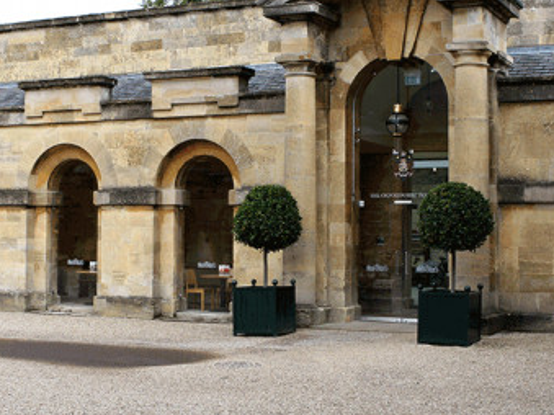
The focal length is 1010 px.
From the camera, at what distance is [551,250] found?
55.9ft

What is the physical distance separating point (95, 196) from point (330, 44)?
593 cm

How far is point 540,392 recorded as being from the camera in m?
11.0

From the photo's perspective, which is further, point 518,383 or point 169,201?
point 169,201

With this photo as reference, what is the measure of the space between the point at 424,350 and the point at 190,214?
11238mm

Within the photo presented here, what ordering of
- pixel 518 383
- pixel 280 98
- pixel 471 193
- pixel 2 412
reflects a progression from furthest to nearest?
pixel 280 98 → pixel 471 193 → pixel 518 383 → pixel 2 412

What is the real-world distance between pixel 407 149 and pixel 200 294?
6.26 m

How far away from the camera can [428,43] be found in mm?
17209

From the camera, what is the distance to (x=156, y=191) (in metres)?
20.0

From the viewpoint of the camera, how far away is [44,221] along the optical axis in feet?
70.4

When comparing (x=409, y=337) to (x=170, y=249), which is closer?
(x=409, y=337)

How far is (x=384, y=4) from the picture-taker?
686 inches

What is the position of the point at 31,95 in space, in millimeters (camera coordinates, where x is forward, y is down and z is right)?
(21468, -2388, -5231)

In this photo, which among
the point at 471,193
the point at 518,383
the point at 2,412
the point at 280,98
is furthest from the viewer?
the point at 280,98

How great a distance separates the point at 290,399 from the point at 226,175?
570 inches

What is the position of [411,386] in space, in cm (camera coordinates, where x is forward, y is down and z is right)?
(1138, 199, 149)

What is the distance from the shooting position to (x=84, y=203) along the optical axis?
84.2 ft

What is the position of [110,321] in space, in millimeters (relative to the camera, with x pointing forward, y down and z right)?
(19582, 2190, -3217)

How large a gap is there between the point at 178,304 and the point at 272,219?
468cm

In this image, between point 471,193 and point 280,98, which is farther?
point 280,98

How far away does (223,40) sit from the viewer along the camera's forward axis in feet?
78.2

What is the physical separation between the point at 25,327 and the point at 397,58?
821cm

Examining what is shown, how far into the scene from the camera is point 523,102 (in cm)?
1727
